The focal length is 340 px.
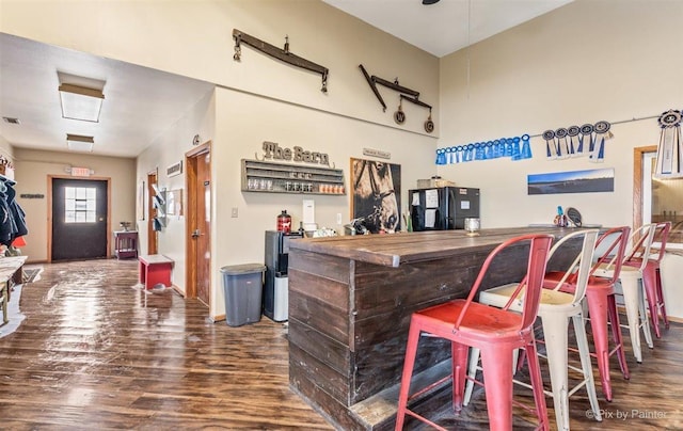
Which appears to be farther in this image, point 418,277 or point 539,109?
point 539,109

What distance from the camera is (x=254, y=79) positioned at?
3.74 m

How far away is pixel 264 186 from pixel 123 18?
196 cm

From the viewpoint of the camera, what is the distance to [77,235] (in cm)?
786

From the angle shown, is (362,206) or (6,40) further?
(362,206)

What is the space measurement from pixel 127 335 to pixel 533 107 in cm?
559

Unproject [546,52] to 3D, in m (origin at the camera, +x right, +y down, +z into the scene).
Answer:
(2.78, -2.20, 4.54)

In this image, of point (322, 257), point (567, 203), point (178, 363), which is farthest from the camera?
point (567, 203)

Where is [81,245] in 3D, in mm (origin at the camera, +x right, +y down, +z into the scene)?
(-6144, 719, 7922)

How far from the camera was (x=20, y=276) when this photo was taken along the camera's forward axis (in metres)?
5.25

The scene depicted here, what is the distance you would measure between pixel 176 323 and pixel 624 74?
574cm

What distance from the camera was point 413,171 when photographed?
215 inches

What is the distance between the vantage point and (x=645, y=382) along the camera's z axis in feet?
7.47

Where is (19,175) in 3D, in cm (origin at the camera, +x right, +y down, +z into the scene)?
(-680, -85, 708)

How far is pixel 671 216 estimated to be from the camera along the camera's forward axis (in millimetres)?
3654

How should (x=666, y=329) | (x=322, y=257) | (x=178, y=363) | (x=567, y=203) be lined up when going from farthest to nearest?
(x=567, y=203) → (x=666, y=329) → (x=178, y=363) → (x=322, y=257)

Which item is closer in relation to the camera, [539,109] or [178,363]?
[178,363]

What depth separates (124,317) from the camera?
3639mm

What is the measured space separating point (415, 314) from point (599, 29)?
465 cm

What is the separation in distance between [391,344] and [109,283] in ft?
17.4

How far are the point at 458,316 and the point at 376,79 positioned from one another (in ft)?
13.6

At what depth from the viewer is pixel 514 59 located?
4.86 metres

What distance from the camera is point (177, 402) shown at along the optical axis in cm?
204
